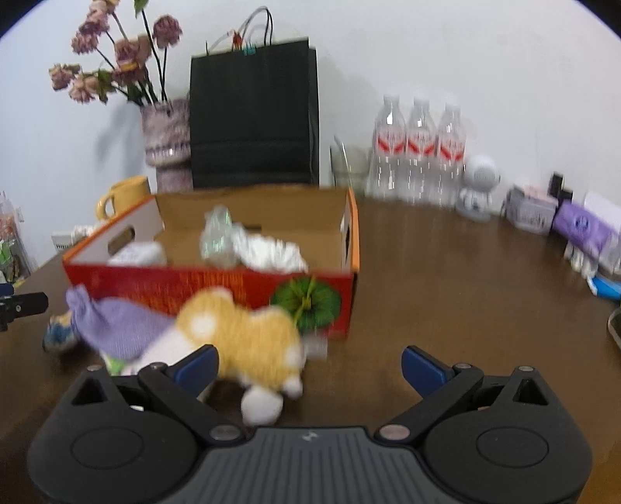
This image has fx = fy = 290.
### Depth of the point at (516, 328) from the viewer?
~10.1in

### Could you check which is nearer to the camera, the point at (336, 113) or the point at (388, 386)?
the point at (388, 386)

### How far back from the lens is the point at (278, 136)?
~19.0in

